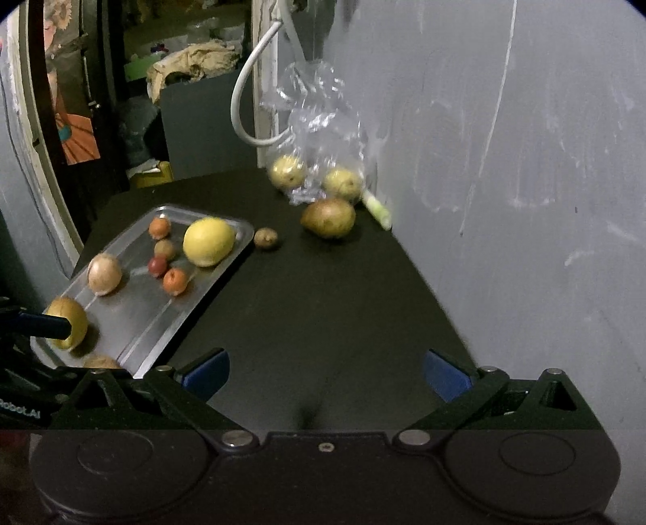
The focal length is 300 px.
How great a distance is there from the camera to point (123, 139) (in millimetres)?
1281

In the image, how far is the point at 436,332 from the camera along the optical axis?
0.302m

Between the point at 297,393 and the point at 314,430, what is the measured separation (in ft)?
0.122

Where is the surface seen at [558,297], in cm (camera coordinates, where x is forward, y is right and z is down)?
(17.2, 16.9, 1.4)

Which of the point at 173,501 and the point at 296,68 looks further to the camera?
the point at 296,68

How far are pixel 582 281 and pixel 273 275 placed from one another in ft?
1.017

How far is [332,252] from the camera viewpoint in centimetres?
38.6

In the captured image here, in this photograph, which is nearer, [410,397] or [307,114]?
[410,397]

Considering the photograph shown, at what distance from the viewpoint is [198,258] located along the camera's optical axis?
329 millimetres

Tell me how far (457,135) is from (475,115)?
0.106 feet

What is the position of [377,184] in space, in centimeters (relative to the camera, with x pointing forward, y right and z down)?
(44.5, 7.7, -14.4)

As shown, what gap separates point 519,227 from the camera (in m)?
0.202

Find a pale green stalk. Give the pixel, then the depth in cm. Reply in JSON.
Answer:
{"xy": [377, 210], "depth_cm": 42.7}

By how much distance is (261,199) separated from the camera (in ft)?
1.544

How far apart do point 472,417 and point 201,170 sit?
1.294 meters

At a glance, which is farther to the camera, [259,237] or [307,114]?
[307,114]

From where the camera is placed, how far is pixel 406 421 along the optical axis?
0.232 meters

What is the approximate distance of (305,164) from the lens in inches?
17.05
